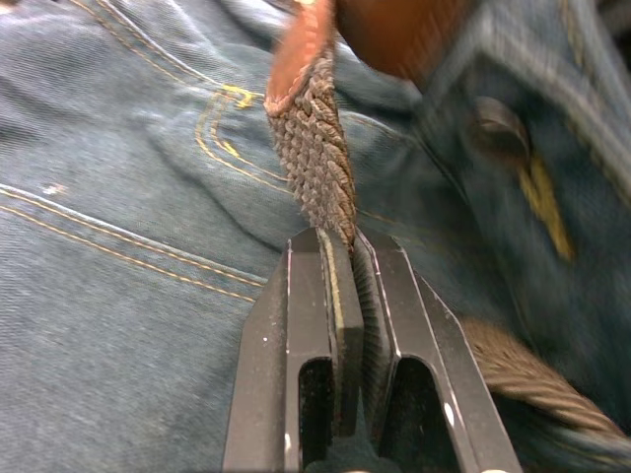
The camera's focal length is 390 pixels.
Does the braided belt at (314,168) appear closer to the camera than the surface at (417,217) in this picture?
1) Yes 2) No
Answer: 1
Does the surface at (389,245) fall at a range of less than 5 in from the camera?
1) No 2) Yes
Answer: 2
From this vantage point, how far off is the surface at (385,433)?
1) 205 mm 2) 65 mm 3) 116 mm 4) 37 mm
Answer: 2
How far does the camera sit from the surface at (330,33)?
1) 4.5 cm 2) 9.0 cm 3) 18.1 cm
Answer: 2
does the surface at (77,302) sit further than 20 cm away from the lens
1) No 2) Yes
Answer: 1
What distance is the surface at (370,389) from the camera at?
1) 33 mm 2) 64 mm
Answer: 2
